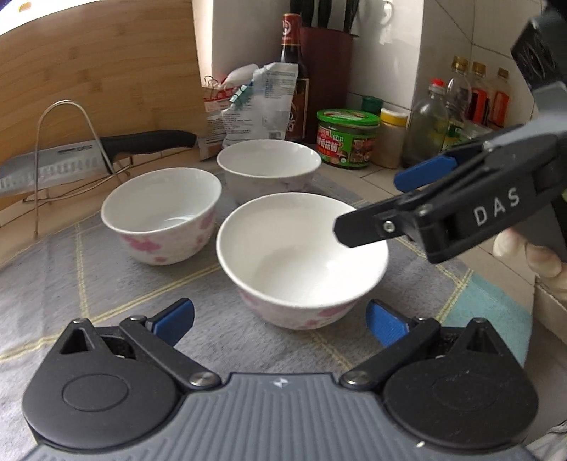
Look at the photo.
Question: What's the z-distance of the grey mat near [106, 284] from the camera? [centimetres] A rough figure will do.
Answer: Approximately 19 centimetres

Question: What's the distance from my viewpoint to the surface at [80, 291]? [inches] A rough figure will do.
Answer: Approximately 7 inches

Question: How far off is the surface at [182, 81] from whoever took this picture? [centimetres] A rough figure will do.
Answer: Approximately 30 centimetres

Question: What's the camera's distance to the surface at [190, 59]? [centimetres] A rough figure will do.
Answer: Approximately 30 centimetres

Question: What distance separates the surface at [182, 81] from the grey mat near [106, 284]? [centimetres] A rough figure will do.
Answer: Approximately 28 centimetres

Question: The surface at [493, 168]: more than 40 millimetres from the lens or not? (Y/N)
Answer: Y

